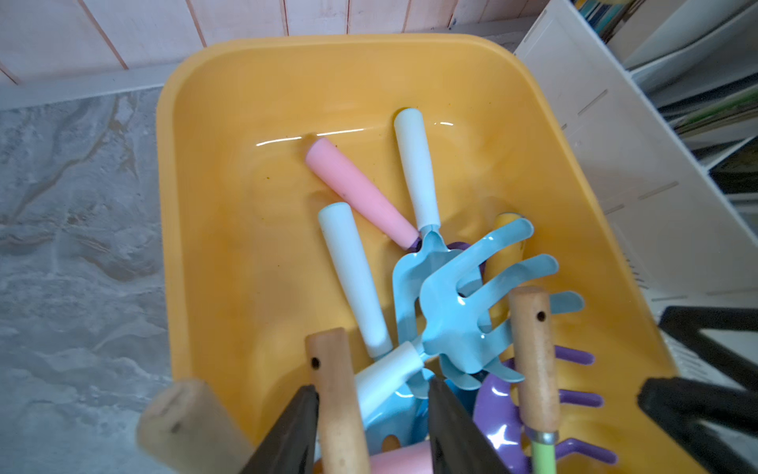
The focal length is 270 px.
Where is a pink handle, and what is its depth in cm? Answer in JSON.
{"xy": [333, 166], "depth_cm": 18.0}
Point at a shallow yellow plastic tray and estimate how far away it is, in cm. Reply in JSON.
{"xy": [254, 94], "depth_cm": 16.0}
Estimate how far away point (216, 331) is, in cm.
12.9
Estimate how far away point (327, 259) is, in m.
0.192
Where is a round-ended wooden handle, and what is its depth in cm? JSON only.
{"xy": [530, 315], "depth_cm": 14.7}
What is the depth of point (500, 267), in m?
0.186
